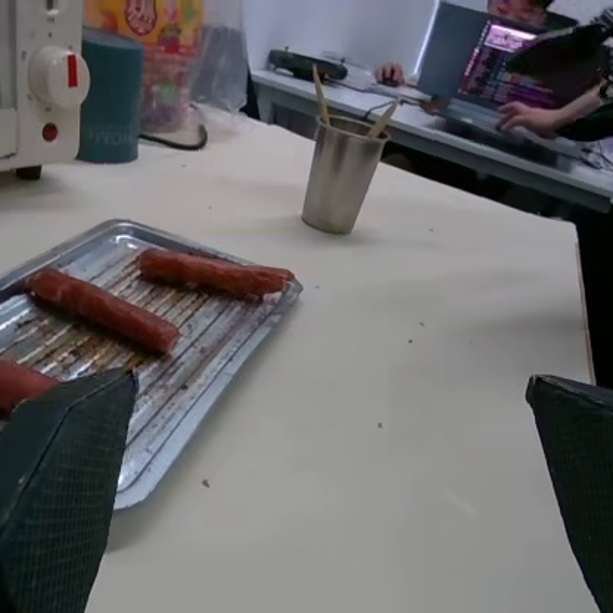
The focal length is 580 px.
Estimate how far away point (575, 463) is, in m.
0.087
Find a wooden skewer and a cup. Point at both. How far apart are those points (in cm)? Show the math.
Wooden skewer: pixel (376, 131), depth ~ 47.9 cm
Cup: pixel (347, 155), depth ~ 46.5 cm
Gap in the image plane ~ 3.6 cm
Depth gap = 47.9 - 46.5 = 1.4 cm
Total distance = sqrt(gap in the image plane**2 + depth gap**2) = sqrt(3.6**2 + 1.4**2) = 3.9 cm
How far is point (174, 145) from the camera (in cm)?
61.0
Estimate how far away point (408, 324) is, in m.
0.385
